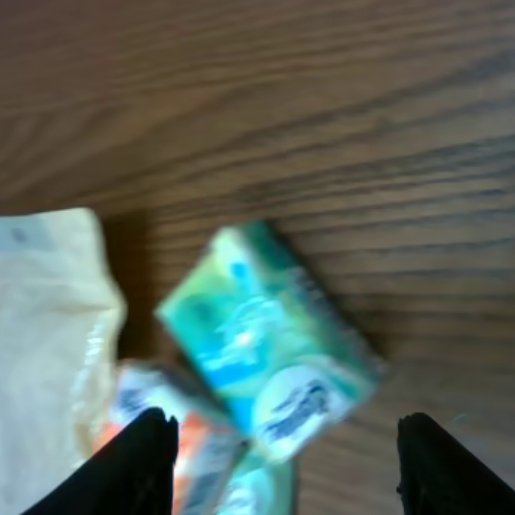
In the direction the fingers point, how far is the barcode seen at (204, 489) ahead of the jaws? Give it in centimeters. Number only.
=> 5.0
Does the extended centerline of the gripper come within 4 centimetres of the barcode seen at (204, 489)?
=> no
